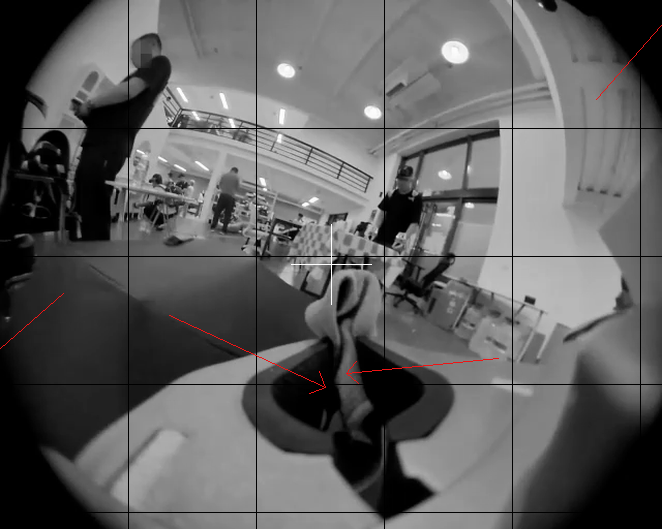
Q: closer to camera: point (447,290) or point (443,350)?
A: Point (443,350) is in front.
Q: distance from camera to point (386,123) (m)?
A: That's 4.30 metres.
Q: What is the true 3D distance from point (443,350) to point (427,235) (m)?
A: Just about 3.15 metres.
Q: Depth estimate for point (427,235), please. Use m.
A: It's 3.73 metres away.
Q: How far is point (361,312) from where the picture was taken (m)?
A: About 0.11 metres from the camera.
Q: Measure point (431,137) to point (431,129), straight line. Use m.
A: Close to 0.27 metres.
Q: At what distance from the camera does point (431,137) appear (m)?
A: Maybe 3.38 metres.
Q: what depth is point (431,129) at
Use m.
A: Close to 3.29 metres.
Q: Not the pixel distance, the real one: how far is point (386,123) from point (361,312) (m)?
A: Estimated: 6.69 metres.
